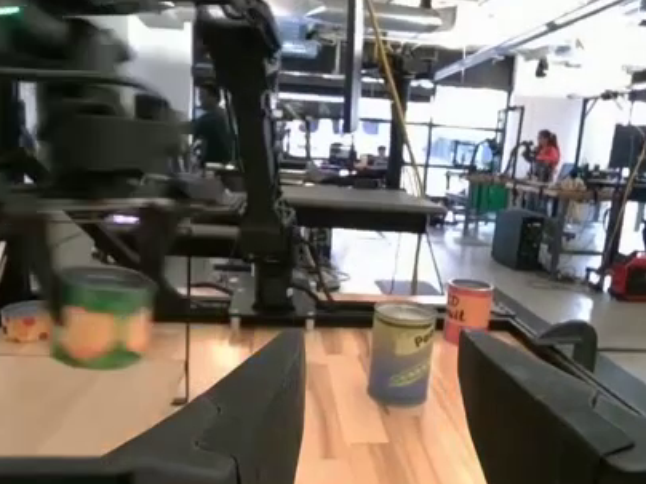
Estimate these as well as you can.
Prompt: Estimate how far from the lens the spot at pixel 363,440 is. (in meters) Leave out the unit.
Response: 0.472

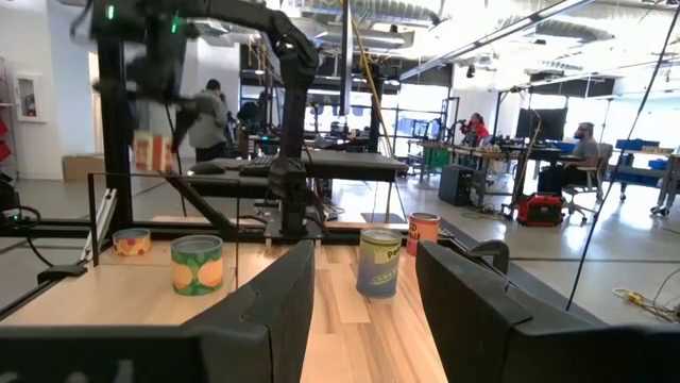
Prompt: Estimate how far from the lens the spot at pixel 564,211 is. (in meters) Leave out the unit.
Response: 4.579

